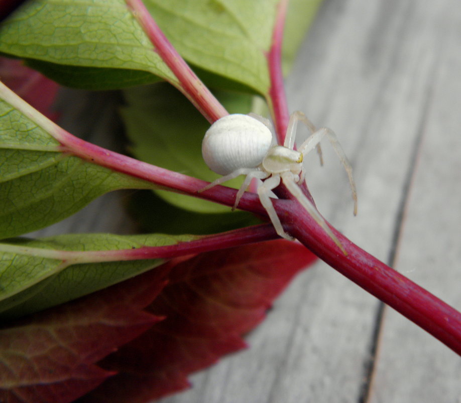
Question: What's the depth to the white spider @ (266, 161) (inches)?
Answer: 2.4 in

